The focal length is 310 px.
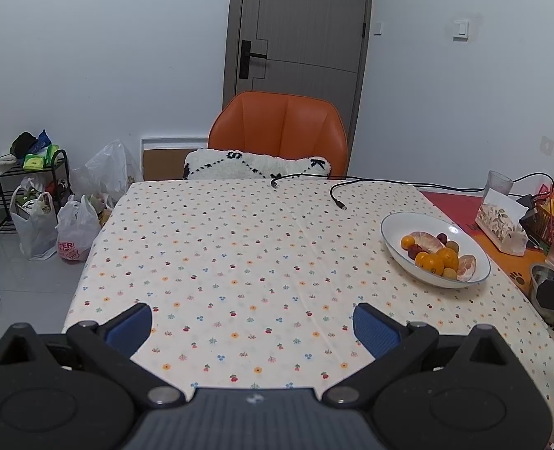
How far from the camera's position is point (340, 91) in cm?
183.6

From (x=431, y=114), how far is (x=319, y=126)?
0.67m

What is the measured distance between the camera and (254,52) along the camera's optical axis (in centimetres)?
159.1

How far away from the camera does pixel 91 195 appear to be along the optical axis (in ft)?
4.80

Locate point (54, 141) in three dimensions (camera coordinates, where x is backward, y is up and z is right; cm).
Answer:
(-150.3, 54.3, -138.8)

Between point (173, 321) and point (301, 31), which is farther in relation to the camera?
point (301, 31)

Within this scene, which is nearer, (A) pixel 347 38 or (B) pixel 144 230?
(B) pixel 144 230

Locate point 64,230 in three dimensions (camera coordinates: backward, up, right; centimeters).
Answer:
(-129.1, -2.4, -107.8)

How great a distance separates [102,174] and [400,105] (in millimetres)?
1660

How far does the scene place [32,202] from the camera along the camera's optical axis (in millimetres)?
1275

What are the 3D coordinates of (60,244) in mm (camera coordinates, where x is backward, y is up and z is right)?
(-1313, -97, -1130)

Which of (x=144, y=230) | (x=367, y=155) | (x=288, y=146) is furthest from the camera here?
(x=367, y=155)

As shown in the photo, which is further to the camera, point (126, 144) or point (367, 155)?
point (367, 155)

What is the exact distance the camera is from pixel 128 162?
1546mm

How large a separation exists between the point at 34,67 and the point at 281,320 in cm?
201.5

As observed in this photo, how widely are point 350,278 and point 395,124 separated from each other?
141.0 cm

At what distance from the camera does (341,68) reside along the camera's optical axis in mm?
1754

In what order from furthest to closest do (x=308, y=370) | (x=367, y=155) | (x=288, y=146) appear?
1. (x=367, y=155)
2. (x=288, y=146)
3. (x=308, y=370)

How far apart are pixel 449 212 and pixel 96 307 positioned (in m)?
0.76

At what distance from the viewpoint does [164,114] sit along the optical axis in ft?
5.42

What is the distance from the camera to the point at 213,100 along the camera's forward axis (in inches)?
66.72

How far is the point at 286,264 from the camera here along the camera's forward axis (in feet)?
1.42

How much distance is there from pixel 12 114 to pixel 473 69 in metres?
2.51
